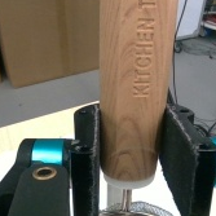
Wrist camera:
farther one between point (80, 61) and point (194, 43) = point (194, 43)
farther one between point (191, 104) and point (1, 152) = point (191, 104)
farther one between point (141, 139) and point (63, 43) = point (63, 43)
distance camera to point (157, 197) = 0.4 meters
